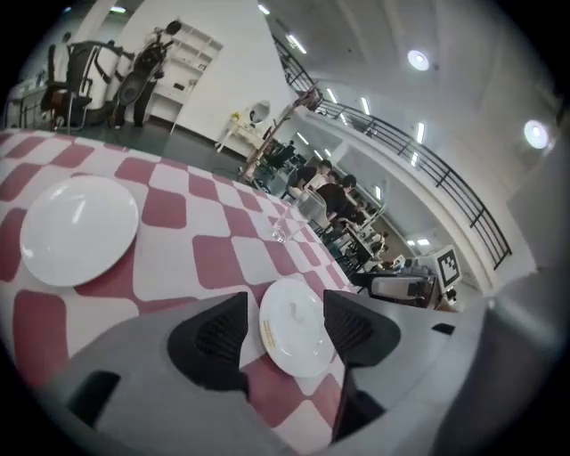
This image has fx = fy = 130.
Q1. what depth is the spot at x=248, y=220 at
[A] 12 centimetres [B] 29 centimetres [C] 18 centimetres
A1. B

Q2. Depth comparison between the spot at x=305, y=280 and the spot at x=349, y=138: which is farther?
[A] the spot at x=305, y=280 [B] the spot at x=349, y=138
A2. B

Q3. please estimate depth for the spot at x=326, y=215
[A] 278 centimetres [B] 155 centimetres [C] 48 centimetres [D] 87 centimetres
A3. B

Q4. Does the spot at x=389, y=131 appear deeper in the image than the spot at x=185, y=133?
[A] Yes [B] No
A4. A

